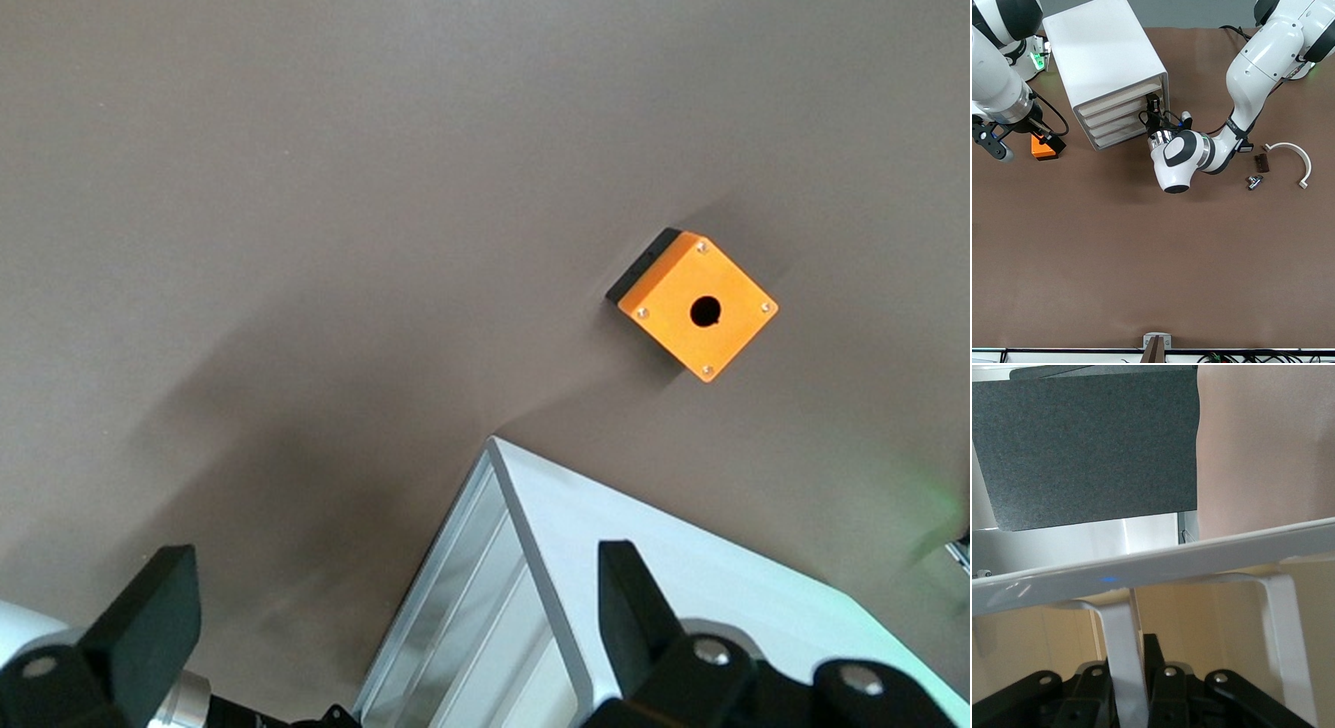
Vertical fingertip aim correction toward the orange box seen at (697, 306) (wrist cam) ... up
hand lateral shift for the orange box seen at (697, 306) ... right: 18.9 cm
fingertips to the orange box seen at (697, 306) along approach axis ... 30.6 cm
